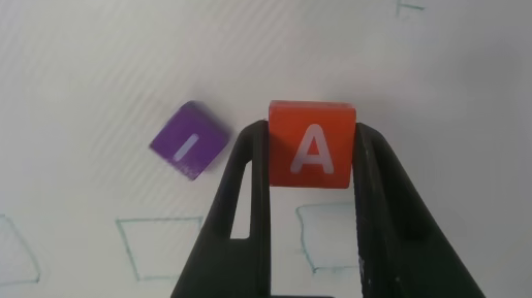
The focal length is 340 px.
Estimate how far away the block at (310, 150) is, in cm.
12.4
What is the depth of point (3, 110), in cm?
18.2
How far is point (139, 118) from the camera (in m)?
0.184
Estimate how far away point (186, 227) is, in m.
0.206
